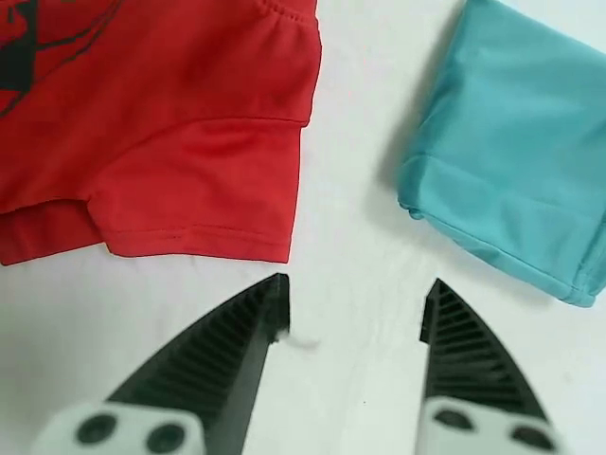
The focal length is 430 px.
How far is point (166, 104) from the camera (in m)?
0.243
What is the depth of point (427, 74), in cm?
25.9
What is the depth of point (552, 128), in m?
0.248
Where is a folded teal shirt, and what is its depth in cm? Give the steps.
Location: (516, 156)
Edge pixels: (483, 260), (581, 42)
Apparent size = sqrt((581 - 483)^2 + (260 - 42)^2) = 239 px
Real size: about 13.8 cm
Depth = focal length * real size / apparent size = 430 * 13.8 / 239 = 24.8 cm
